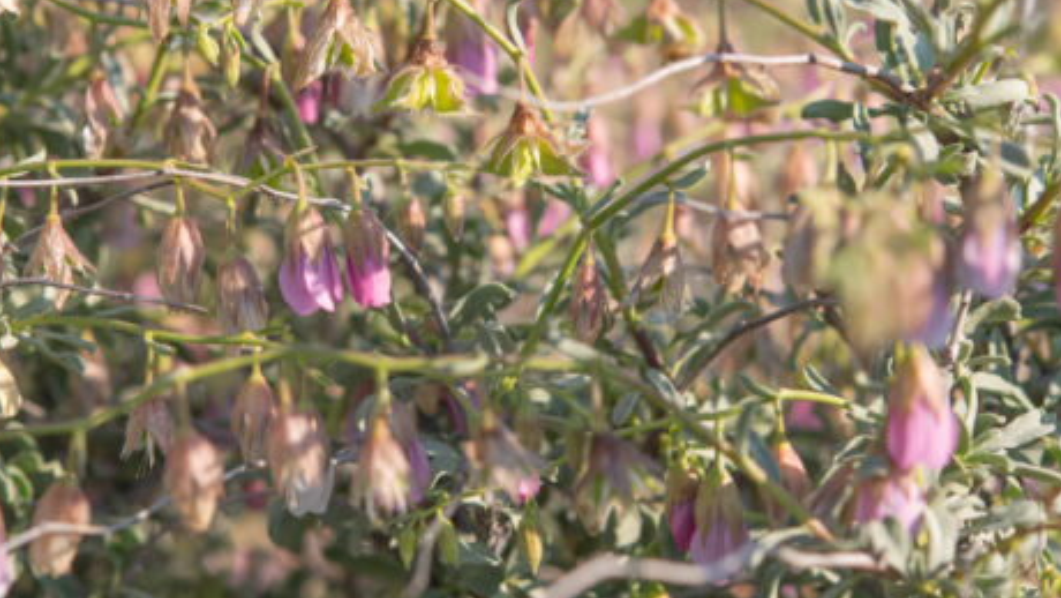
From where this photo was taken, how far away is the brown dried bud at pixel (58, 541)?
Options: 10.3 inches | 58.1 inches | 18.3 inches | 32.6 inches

10.3 inches

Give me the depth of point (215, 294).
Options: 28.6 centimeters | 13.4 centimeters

28.6 centimeters

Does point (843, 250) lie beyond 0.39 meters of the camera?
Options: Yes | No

No

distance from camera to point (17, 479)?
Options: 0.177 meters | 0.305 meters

0.305 meters

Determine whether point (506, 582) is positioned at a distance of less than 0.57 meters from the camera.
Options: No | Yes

Yes

